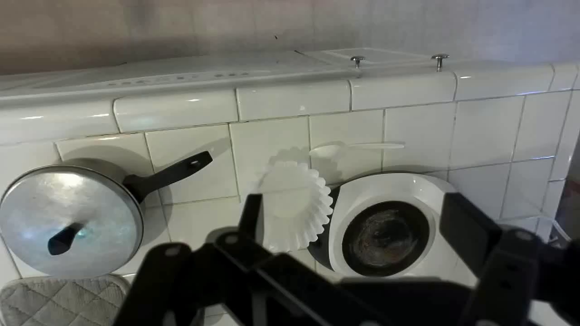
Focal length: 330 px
Which sits closer to the camera, the surface at [554, 56] or the round hot plate located at [384, 239], in this frame?
the round hot plate located at [384, 239]
Estimate the distance between the camera and the surface at [413, 34].
approx. 1358 millimeters
Are the camera and the surface at [63, 251] less than 200 millimeters apart?
no
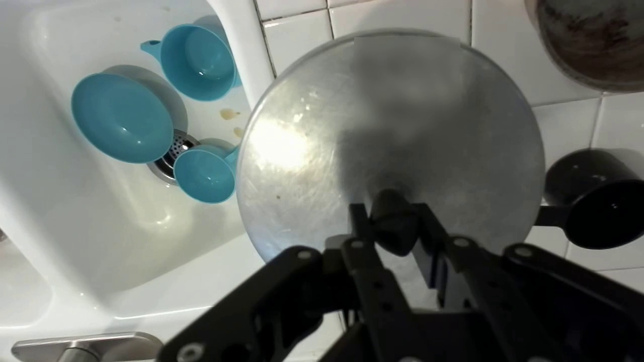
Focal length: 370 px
Which sits closer to the camera, the lid located at [397, 125] or the sink located at [35, 165], in this frame?
the lid
Estimate the distance between the camera and the surface at [524, 71].
approx. 311 millimeters
Are the camera and the surface at [491, 306] less than 60 millimeters apart?
no
